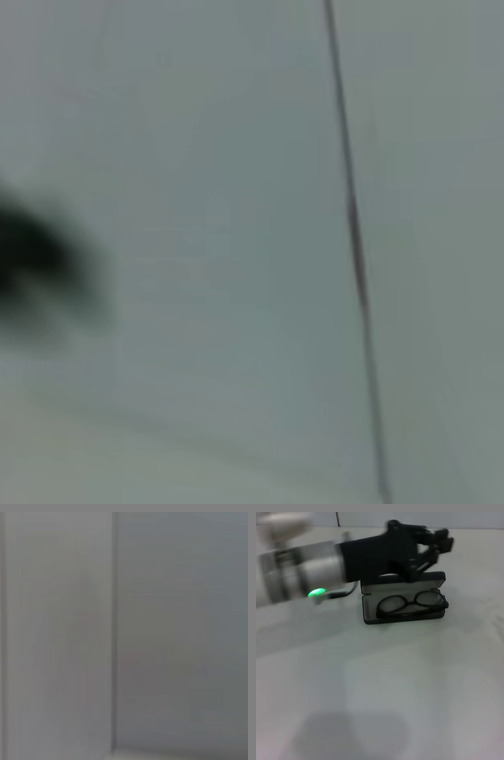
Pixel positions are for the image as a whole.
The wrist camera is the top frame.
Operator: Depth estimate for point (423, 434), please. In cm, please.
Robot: ~61.6 centimeters
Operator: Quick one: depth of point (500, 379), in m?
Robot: ~0.575 meters
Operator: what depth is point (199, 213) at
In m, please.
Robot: ~0.707 meters
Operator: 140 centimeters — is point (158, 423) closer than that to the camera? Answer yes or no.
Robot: yes
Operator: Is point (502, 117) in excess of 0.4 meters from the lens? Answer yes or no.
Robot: yes
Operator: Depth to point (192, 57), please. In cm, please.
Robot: ~68.7 centimeters
